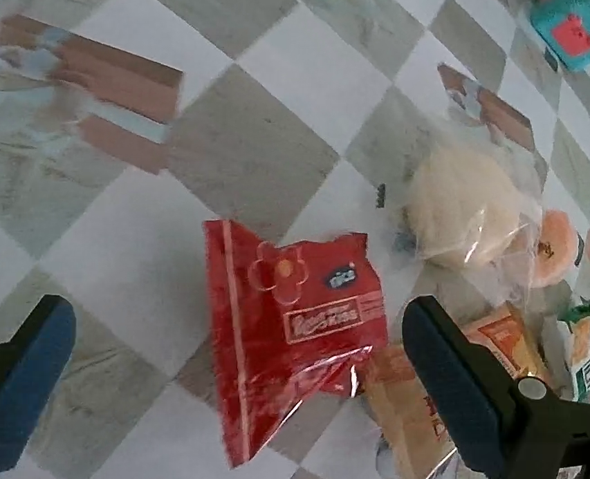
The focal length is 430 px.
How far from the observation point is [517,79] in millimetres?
278

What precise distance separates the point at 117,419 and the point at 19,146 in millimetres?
113

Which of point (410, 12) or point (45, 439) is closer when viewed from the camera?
point (45, 439)

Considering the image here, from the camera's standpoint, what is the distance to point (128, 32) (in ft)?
0.54

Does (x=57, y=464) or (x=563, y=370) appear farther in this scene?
(x=563, y=370)

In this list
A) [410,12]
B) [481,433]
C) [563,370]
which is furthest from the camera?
[410,12]

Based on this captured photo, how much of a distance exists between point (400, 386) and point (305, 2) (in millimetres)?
198

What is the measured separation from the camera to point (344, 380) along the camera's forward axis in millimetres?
166

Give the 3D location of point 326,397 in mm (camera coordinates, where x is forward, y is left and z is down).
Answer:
(174, -15, 68)

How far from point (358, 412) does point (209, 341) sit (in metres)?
0.08

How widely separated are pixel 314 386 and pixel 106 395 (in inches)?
2.99

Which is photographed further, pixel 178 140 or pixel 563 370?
pixel 563 370

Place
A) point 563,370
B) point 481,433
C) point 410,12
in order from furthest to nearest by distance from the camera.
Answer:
point 410,12
point 563,370
point 481,433

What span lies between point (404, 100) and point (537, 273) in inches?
4.84

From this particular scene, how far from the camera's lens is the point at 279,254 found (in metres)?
0.13

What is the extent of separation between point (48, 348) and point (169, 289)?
0.07 m

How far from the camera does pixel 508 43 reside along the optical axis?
286 mm

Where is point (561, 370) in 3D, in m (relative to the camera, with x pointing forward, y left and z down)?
(0.215, -0.164, 0.085)

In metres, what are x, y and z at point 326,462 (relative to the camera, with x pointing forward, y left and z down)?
(0.169, -0.016, 0.098)

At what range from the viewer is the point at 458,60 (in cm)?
25.1

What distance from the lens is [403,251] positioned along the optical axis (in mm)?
202

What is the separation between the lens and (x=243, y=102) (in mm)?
182

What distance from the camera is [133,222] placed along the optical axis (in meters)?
0.15
